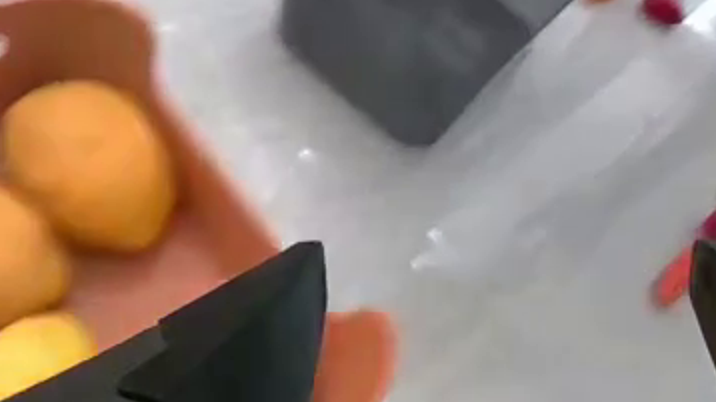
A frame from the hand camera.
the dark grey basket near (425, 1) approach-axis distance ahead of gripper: 38.4 cm
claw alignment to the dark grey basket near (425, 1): 2.8 cm to the left, 0.8 cm up
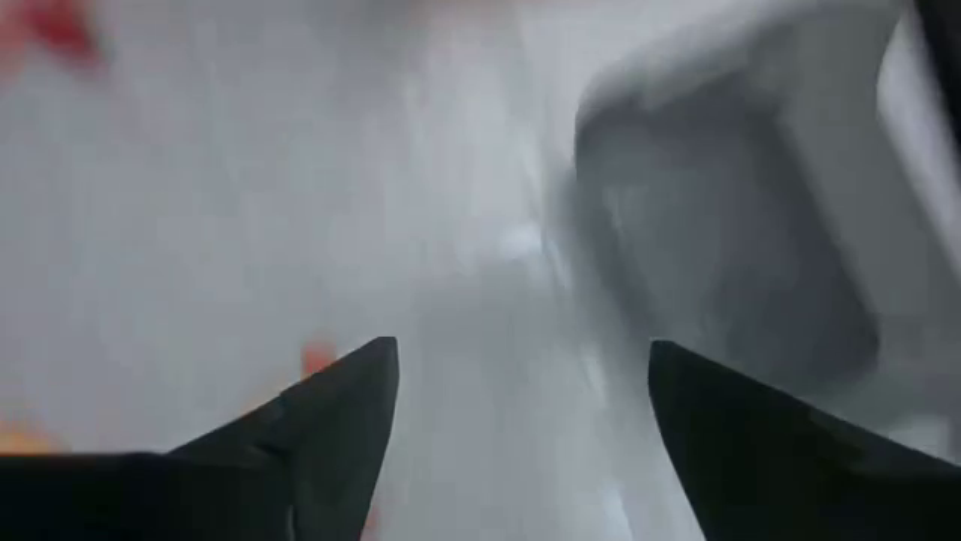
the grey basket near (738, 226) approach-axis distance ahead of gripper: 16.5 cm
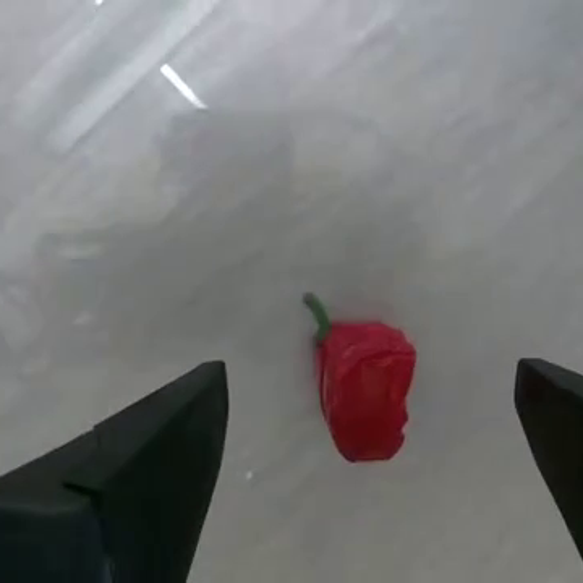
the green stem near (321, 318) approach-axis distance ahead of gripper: 3.4 cm
